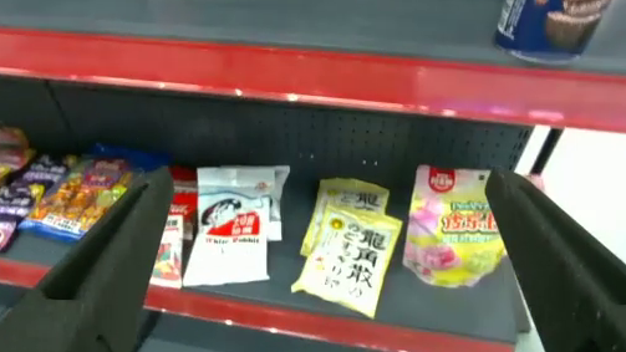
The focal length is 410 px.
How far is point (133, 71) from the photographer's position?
1.177ft

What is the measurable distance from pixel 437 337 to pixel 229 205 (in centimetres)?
39.5

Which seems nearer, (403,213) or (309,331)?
(309,331)

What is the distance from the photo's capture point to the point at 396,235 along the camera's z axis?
715 mm

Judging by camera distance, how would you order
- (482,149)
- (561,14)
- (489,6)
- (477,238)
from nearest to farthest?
(561,14), (489,6), (477,238), (482,149)

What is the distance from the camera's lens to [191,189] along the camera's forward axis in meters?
0.78

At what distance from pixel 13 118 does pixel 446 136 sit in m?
0.90

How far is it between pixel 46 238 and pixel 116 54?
52.1 cm

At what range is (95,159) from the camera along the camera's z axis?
829mm

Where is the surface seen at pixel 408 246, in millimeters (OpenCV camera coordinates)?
(153, 114, 651)

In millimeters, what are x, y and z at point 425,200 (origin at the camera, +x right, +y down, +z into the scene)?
(157, 36, 579)

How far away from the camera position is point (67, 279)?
3.17 inches

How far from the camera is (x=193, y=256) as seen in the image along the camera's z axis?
665 mm

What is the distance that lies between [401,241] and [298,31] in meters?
0.48

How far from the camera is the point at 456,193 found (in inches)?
22.40

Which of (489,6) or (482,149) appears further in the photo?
(482,149)

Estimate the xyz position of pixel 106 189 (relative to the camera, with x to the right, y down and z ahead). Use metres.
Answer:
(-0.390, 0.027, 0.767)

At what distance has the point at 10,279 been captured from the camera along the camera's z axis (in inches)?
27.21

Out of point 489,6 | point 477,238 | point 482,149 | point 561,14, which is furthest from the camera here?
point 482,149

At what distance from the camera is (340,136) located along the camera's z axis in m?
0.76

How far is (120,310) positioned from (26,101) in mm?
953

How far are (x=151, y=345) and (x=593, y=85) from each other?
103.4 cm

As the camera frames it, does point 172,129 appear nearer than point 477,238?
No
